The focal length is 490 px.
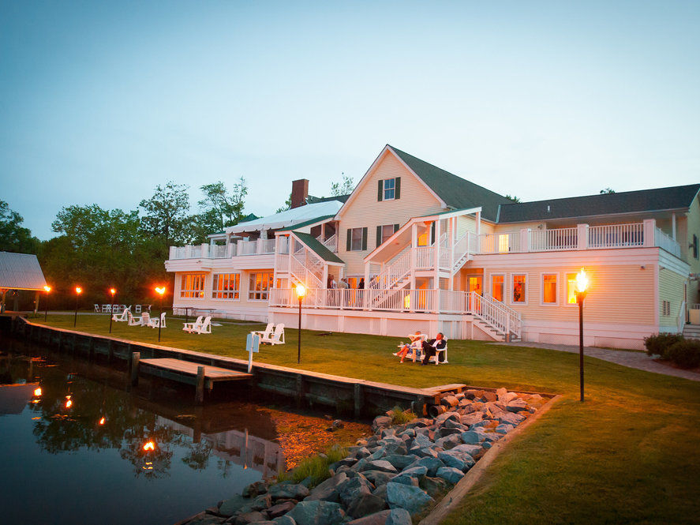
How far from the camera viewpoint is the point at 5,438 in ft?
36.5

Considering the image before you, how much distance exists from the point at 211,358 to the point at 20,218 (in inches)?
2509

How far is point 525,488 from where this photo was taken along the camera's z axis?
5.40 meters

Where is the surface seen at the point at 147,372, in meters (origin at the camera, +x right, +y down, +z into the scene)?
(-6.68, 3.61, 16.20)

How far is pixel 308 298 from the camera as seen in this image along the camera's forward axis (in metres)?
27.0

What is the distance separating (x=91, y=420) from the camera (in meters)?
12.6

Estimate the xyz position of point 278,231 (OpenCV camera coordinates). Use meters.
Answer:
(-4.34, -1.88, 30.09)

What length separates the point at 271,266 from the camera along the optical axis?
107 feet

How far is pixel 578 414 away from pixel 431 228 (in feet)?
56.5

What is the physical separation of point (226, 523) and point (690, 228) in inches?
1069

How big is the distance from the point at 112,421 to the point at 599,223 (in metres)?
24.7

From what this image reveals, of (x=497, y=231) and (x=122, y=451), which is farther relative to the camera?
(x=497, y=231)

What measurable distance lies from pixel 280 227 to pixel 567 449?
2928 centimetres

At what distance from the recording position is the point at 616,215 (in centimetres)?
2521

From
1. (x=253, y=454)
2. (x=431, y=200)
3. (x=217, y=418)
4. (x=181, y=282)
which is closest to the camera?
(x=253, y=454)

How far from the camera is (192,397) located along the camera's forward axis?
1524 centimetres

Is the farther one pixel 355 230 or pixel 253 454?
pixel 355 230

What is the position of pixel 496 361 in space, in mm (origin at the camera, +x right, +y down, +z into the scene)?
(4597, 3115, 15549)

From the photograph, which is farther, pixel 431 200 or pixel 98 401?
pixel 431 200

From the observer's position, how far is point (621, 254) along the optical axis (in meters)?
20.3

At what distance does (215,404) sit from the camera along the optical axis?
13978mm

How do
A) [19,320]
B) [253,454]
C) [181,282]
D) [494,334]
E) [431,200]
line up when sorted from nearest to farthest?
[253,454] < [494,334] < [431,200] < [19,320] < [181,282]

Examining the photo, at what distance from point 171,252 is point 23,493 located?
33.5 metres
